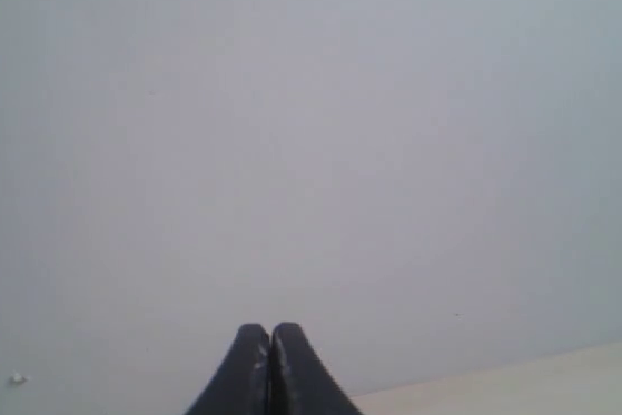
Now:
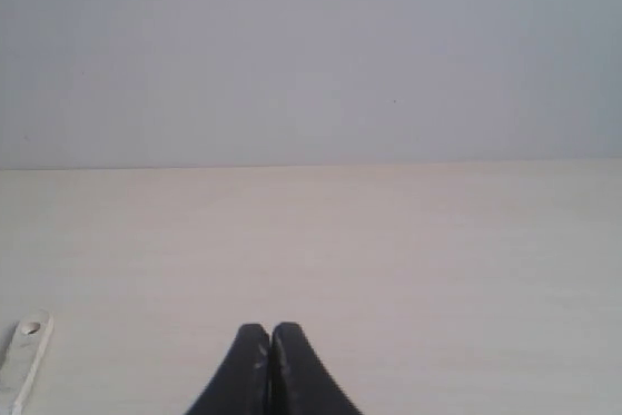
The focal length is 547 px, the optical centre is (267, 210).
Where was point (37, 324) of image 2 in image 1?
out of view
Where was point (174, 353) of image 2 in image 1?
out of view
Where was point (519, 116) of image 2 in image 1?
[601, 302]
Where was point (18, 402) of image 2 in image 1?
out of view
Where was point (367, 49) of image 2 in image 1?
[425, 273]
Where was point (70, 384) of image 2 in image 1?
out of view
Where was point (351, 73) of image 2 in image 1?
[414, 297]
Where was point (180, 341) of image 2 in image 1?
out of view
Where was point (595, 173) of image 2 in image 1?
out of view
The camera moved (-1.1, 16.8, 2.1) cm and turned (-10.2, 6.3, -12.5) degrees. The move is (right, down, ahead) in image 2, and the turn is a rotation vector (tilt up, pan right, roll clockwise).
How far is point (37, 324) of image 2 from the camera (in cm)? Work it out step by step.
Match in image 1: out of view, so can't triangulate
Depth ≈ 43.8 cm
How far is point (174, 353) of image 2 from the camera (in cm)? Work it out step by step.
Match in image 1: out of view, so can't triangulate
Depth ≈ 40.5 cm
